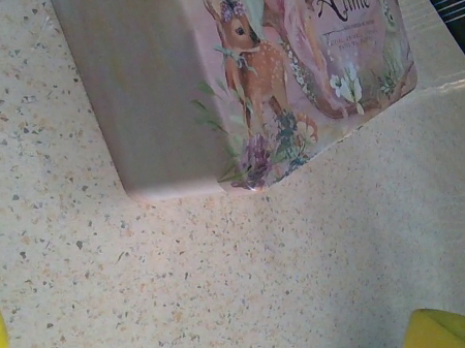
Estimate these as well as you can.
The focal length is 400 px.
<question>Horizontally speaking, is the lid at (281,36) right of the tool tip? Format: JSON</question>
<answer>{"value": true}</answer>
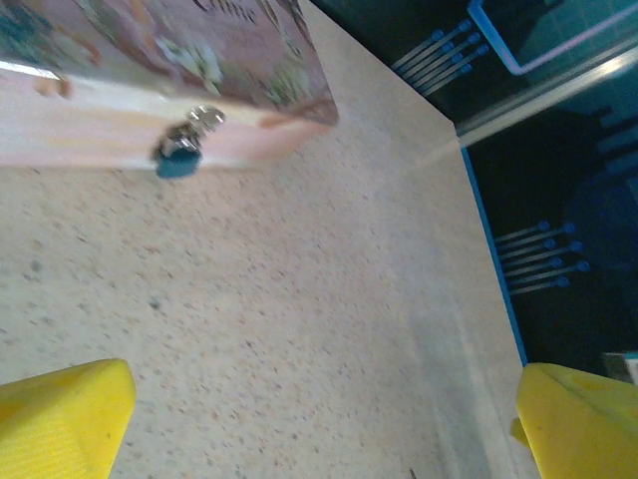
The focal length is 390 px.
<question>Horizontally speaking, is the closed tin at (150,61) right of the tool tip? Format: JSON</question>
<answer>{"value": false}</answer>
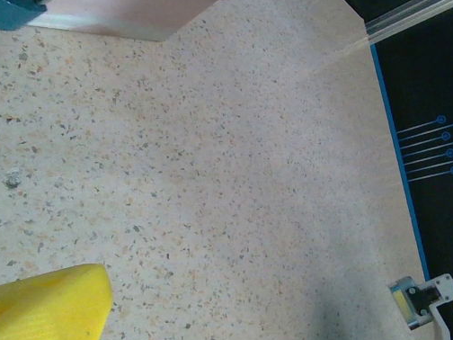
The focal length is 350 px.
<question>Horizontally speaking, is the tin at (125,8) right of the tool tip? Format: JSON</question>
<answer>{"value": false}</answer>
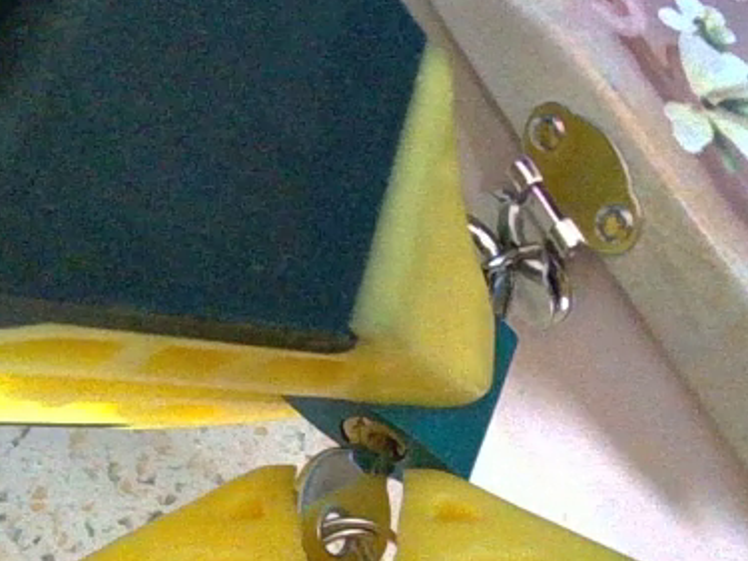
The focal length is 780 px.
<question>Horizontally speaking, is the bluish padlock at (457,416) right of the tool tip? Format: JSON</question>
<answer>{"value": true}</answer>
